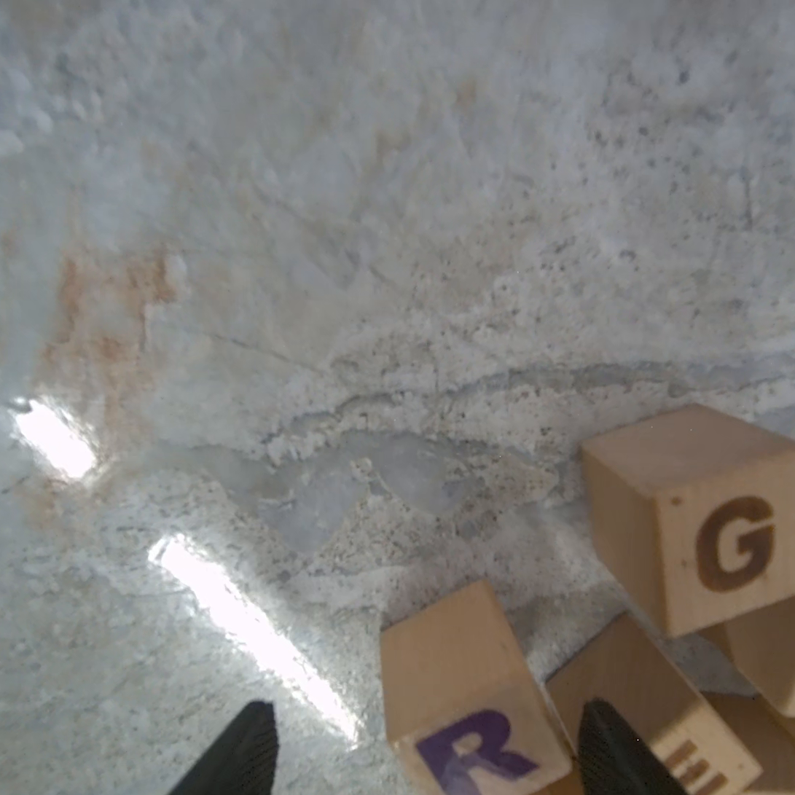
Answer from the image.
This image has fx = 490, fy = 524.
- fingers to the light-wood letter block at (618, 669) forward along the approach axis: 2.0 cm
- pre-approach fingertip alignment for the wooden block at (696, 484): Right by 4.6 cm; up by 4.4 cm
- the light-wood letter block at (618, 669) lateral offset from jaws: Right by 4.5 cm
